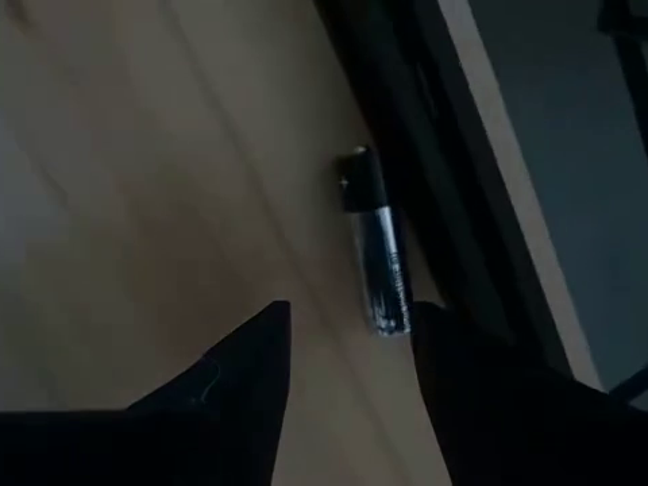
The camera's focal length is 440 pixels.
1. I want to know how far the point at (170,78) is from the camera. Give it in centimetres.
10.6 cm
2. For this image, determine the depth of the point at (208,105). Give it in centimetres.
10.9 cm
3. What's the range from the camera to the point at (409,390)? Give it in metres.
0.135 m
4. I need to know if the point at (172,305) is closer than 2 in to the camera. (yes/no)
no
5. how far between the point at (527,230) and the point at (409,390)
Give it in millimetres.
59 mm
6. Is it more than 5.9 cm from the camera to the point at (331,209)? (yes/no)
yes
